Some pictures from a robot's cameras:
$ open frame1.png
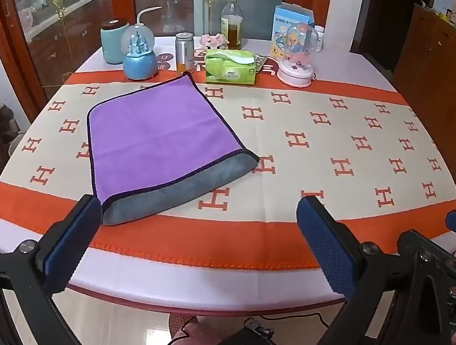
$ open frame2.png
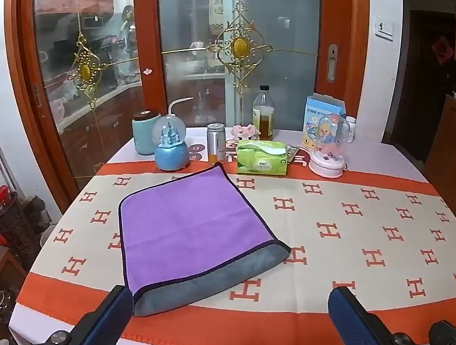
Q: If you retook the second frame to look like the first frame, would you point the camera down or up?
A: down
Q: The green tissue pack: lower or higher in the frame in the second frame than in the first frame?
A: lower
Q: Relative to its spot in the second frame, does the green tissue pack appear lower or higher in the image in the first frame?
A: higher
